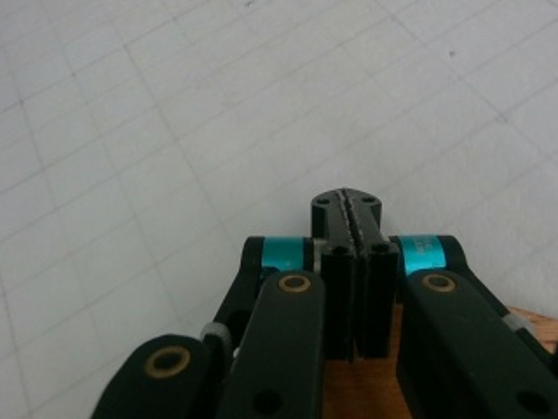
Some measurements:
**Question:** What's the camera's distance to the point at (x=283, y=240)? A rough figure will do.
**Answer:** Roughly 78 mm.

**Question:** How far away from the viewer does the point at (x=422, y=196) sit? A rough figure will do.
**Answer:** Roughly 113 mm.

**Question:** What is the distance between the camera and the point at (x=499, y=60)? A rough figure will do.
**Answer:** Roughly 127 mm.

**Question:** The point at (x=65, y=290) from the point at (x=422, y=196), distance? A rough figure will do.
**Answer:** Roughly 116 mm.

